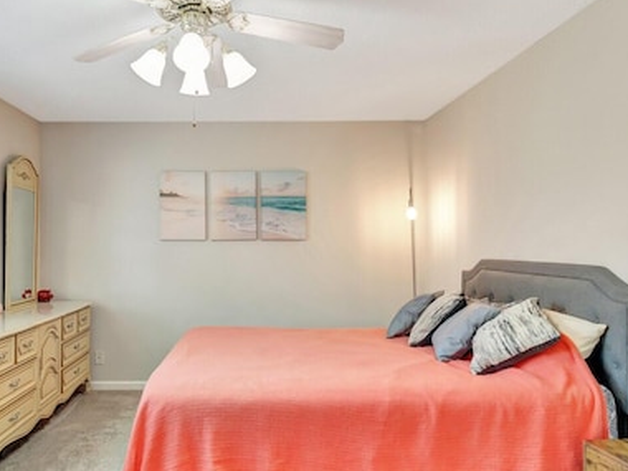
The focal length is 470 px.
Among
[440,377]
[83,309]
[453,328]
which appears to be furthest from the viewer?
[83,309]

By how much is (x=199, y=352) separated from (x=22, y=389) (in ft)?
3.96

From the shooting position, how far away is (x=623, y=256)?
2.30 m

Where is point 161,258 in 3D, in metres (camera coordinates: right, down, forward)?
(-1.43, 0.22, 4.21)

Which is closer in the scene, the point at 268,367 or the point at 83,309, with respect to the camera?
the point at 268,367

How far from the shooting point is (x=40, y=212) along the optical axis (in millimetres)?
4059

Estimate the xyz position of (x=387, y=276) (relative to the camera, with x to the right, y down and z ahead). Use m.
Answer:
(0.66, 0.39, 4.49)

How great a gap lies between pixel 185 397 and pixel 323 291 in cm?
258

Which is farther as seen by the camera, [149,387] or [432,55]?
[432,55]

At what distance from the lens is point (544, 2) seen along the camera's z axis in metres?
2.45

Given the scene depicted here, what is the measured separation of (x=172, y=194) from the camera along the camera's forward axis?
13.8 ft

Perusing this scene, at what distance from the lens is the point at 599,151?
8.09 feet

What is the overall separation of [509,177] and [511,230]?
34cm

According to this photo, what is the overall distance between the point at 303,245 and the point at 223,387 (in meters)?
2.49

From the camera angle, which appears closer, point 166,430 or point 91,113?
point 166,430

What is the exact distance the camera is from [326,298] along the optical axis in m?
4.41

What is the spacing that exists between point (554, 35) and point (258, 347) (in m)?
2.41

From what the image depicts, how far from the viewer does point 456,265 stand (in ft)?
12.8

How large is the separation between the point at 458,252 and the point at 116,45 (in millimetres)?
2887

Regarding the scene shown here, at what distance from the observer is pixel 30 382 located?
9.33 feet

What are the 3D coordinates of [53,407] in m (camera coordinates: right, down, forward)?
(-1.95, 1.29, 3.24)

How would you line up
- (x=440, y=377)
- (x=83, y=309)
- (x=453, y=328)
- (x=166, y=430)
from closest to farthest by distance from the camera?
(x=166, y=430) → (x=440, y=377) → (x=453, y=328) → (x=83, y=309)

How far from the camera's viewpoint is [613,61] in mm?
2379
